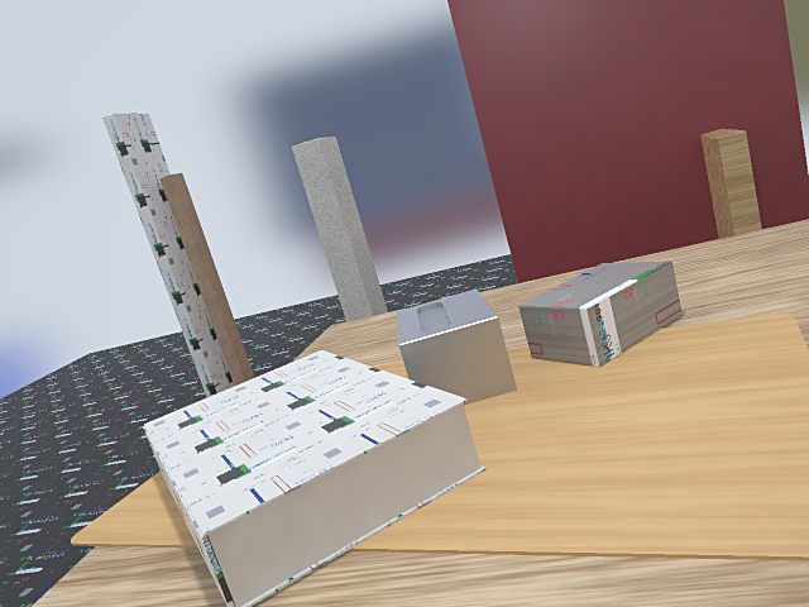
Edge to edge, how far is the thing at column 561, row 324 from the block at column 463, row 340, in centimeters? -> 1.9
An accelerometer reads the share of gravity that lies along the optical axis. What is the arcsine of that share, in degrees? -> 12
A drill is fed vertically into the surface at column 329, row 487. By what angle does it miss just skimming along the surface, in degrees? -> 0
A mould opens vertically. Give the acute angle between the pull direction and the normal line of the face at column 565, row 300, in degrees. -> 1
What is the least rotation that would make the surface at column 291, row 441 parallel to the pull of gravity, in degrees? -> 90
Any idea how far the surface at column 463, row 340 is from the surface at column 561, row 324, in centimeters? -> 6.3
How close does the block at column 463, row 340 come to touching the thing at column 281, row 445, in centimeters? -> 1.4
